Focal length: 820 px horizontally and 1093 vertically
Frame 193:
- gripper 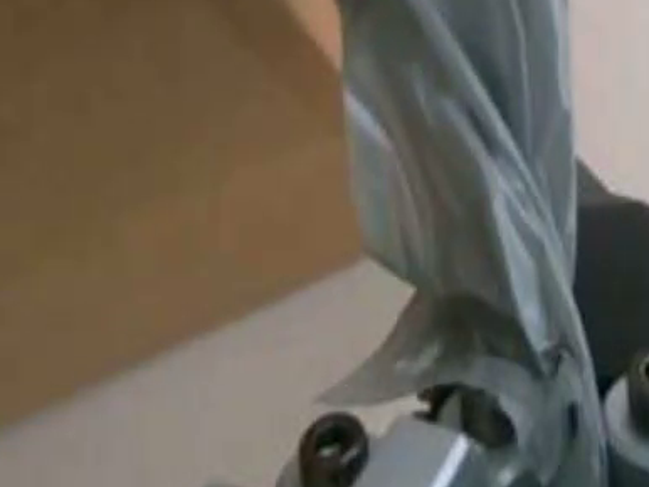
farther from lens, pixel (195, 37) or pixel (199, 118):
Pixel (199, 118)
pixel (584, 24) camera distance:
34.6 cm
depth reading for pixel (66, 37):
17.6 cm
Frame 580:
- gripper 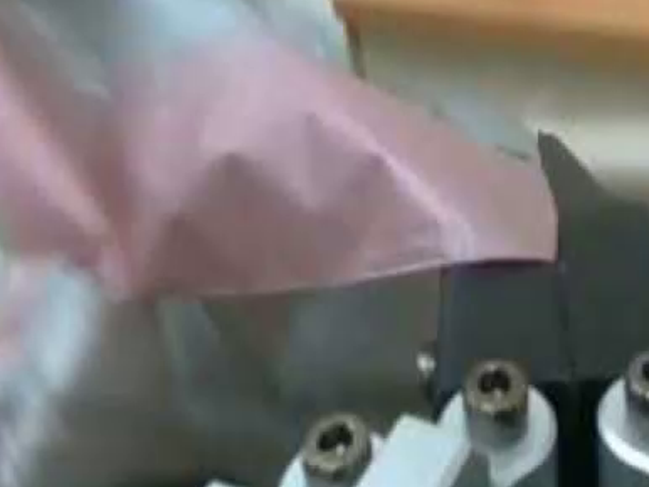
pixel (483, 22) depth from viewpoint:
42.8 cm
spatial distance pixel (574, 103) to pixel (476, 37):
6.3 cm
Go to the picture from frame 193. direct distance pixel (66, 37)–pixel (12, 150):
4.1 cm
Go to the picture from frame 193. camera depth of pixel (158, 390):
39.1 cm
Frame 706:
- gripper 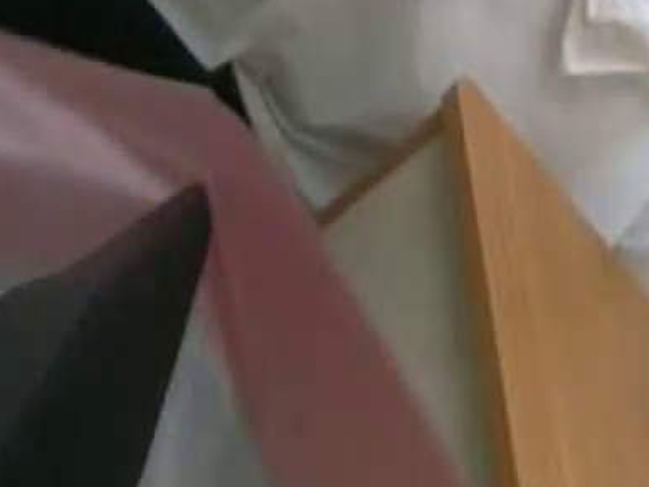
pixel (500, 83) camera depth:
56.4 cm
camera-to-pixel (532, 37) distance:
55.5 cm
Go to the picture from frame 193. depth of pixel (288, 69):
21.2 cm
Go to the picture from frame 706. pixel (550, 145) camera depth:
60.4 cm
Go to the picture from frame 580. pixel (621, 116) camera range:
38.6 cm
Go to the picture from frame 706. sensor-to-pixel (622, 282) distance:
56.5 cm
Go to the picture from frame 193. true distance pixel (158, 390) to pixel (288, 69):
20.6 cm
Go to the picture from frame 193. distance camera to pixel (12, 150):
20.9 cm
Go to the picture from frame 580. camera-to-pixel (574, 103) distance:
40.8 cm
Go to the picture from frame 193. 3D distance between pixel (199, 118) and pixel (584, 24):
20.0 cm
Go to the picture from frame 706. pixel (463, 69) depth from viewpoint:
55.1 cm
